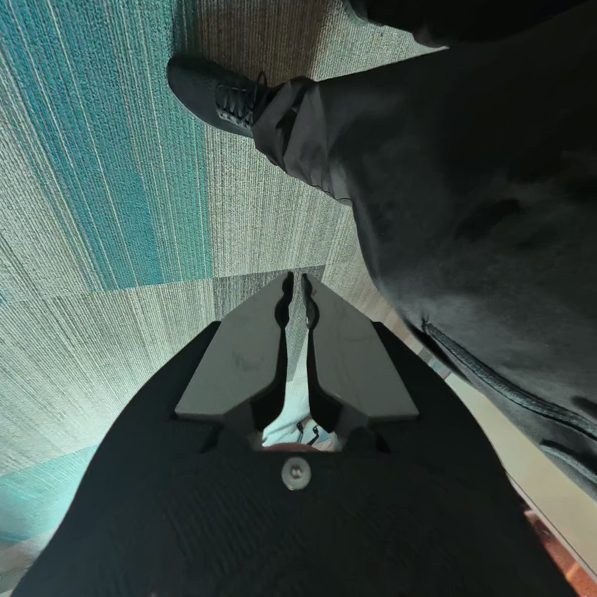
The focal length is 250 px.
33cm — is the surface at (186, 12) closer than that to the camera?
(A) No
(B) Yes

A

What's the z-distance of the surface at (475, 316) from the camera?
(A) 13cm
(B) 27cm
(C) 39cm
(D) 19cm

A

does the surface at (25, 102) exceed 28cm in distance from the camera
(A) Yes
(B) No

A

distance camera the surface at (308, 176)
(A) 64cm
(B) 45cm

B

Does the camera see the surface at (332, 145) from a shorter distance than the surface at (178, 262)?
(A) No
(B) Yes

B

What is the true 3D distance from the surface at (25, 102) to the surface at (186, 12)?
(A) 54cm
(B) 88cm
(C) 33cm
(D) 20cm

C

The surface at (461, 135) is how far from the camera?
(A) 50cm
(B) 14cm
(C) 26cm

B

